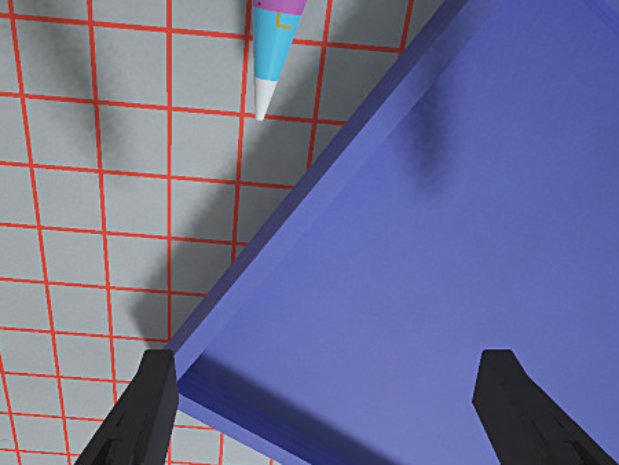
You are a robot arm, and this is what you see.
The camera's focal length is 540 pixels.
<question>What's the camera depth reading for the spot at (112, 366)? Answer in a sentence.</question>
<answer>Its depth is about 15.0 cm.</answer>
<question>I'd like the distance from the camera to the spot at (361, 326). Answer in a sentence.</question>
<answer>The camera is 14.4 cm from the spot at (361, 326).</answer>
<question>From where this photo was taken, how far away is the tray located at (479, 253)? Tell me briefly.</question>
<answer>Roughly 13.6 cm from the viewpoint.</answer>
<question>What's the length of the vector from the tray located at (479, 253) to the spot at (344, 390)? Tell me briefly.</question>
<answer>Just about 5.4 cm.</answer>
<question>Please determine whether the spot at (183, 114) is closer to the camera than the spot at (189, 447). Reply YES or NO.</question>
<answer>YES</answer>
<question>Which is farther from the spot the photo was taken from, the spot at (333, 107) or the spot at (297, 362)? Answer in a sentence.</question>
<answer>The spot at (297, 362) is further away.</answer>
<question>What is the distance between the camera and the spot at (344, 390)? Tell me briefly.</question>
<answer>15.3 cm from the camera.</answer>
